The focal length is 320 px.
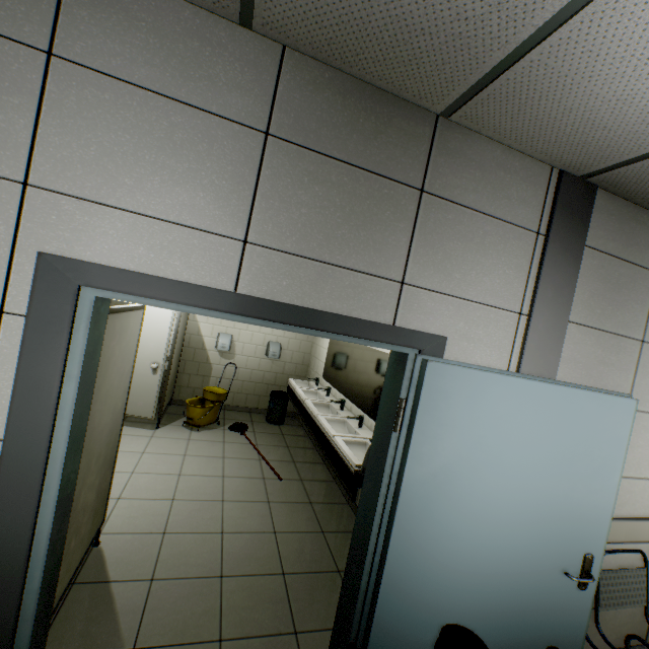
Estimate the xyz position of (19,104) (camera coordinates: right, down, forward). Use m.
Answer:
(-1.12, -0.80, 1.19)

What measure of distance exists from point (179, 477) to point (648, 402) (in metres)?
4.45

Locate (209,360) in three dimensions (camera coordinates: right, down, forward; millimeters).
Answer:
(-2208, 691, 6227)

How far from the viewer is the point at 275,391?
6281 millimetres

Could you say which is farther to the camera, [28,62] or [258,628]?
[258,628]

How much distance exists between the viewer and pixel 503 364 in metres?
1.93

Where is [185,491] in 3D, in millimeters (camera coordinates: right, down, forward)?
(-1523, 1822, 3545)

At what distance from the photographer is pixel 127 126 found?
1291mm

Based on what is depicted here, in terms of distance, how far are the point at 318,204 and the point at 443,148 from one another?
761mm

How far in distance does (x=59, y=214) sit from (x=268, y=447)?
448cm

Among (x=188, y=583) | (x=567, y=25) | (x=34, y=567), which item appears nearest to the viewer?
(x=567, y=25)

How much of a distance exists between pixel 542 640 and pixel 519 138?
2.88 m

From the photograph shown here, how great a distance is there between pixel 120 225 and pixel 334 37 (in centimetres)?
116

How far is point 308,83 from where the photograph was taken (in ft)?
4.85

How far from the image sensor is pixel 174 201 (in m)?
1.36

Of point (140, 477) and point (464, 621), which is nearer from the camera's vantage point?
point (464, 621)

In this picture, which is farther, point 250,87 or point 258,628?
point 258,628

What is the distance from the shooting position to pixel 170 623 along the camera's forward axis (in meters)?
2.13

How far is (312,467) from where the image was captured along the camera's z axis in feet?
15.4

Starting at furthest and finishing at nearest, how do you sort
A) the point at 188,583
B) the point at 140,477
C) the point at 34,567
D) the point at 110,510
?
the point at 140,477 > the point at 110,510 > the point at 188,583 > the point at 34,567

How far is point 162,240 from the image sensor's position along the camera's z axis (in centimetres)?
136

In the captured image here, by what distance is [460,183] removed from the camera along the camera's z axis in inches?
68.9

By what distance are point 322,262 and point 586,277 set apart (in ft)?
5.76
